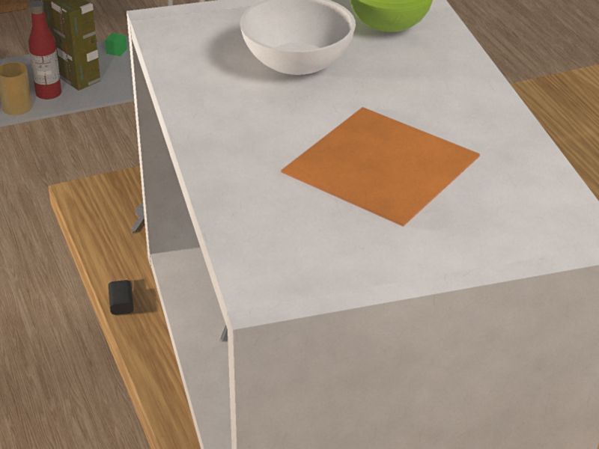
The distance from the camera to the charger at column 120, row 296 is 47.7 inches.
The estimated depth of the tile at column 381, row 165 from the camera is 36.3 inches.
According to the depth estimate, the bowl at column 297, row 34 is 41.8 inches from the camera.
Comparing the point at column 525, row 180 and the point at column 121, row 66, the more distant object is the point at column 121, row 66.
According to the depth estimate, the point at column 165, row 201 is 48.2 inches from the camera.
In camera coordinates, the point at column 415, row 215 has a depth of 34.6 inches.
